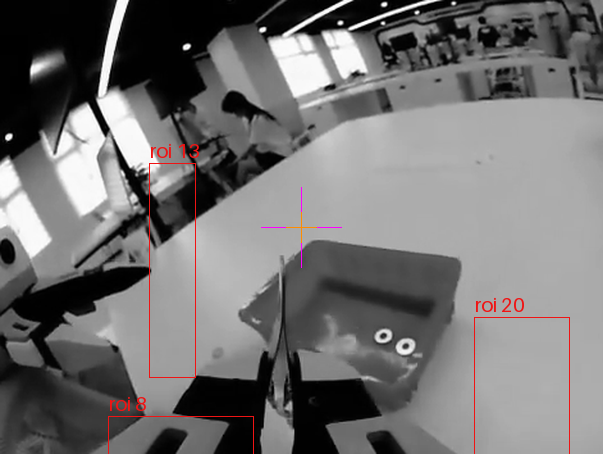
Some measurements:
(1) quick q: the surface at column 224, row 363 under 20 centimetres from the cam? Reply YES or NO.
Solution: YES
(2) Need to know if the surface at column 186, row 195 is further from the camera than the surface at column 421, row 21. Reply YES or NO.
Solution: NO
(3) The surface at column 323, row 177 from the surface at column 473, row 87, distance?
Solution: approximately 310.2 centimetres
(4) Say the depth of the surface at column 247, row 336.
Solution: approximately 28.1 centimetres
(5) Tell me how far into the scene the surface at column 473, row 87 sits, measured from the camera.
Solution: approximately 243.0 centimetres
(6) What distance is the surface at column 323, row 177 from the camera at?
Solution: approximately 63.4 centimetres
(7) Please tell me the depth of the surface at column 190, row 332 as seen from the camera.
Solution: approximately 32.0 centimetres
